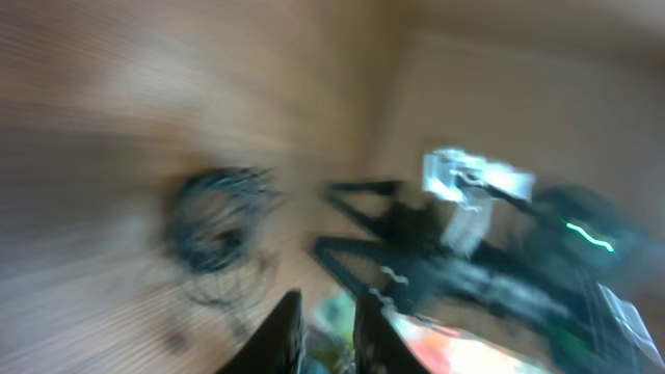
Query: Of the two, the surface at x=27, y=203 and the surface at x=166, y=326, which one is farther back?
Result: The surface at x=166, y=326.
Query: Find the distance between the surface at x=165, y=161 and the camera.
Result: 21.3 cm.
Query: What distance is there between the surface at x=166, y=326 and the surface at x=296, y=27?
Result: 27.2 cm.
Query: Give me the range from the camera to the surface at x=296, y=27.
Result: 29.4 cm.
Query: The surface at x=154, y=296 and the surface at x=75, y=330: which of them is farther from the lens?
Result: The surface at x=154, y=296.
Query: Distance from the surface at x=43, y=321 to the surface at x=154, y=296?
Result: 7.3 cm.
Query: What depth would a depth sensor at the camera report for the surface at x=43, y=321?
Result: 17.5 cm.
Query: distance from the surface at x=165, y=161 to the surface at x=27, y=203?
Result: 7.4 cm.
